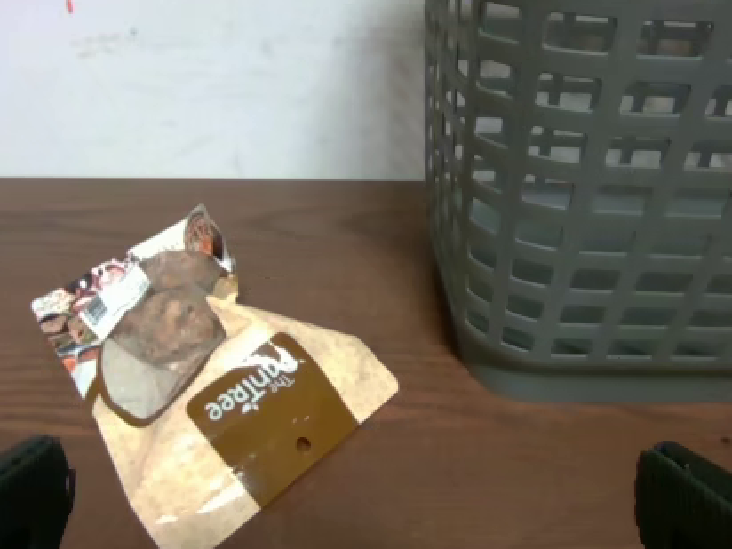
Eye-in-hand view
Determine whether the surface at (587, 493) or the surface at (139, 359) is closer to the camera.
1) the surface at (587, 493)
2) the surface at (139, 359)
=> 1) the surface at (587, 493)
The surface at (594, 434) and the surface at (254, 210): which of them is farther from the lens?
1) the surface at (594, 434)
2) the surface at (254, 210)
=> 2) the surface at (254, 210)
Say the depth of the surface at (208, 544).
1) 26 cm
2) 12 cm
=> 1) 26 cm
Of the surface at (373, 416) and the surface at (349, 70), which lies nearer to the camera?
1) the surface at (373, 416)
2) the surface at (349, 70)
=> 1) the surface at (373, 416)
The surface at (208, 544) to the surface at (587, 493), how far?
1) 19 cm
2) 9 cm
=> 1) 19 cm
